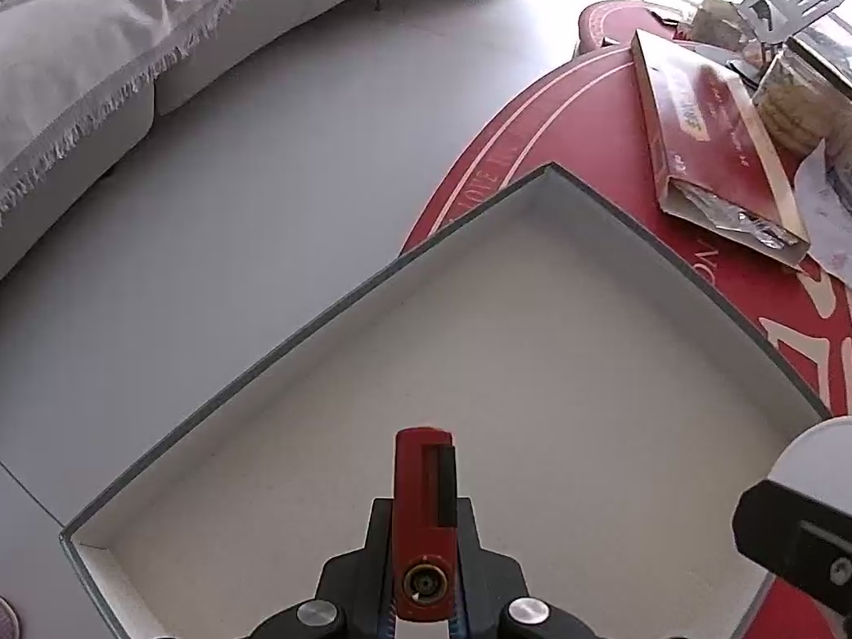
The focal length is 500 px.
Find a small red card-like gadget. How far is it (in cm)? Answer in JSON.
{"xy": [423, 530], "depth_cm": 7.9}
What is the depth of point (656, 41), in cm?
38.1
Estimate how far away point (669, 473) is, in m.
0.209
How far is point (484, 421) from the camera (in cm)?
21.2
